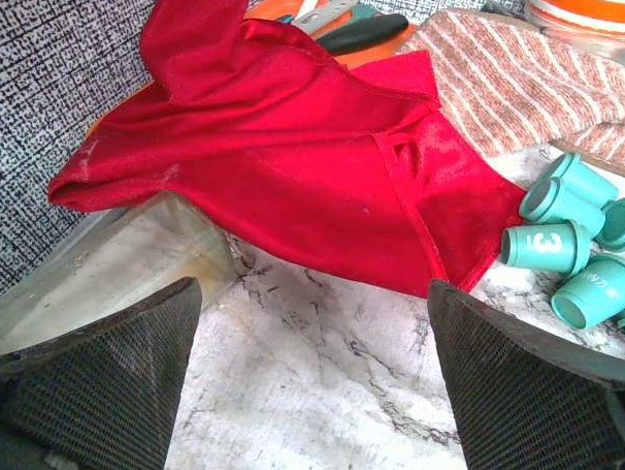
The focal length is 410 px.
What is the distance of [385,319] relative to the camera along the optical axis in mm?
234

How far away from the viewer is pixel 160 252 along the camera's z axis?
254 millimetres

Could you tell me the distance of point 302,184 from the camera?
0.760 ft

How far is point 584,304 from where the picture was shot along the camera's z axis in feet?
0.714

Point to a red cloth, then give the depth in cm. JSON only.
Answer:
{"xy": [296, 144], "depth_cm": 24.5}

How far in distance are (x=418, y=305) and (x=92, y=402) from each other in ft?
0.631

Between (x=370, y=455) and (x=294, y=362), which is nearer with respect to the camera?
(x=370, y=455)

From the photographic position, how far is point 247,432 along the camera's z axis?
0.197 m

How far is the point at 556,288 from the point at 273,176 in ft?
0.617

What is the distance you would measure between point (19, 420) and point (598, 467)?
0.090 metres

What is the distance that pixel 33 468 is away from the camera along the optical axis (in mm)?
69

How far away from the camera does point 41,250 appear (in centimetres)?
30.7

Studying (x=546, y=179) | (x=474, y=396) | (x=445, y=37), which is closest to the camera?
(x=474, y=396)

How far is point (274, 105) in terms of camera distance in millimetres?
324

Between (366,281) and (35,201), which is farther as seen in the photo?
(35,201)

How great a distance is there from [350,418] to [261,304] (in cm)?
8.0

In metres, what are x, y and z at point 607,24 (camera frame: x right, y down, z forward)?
(0.244, -0.173, 0.329)

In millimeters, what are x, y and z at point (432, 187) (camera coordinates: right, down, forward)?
(87, -34, 292)
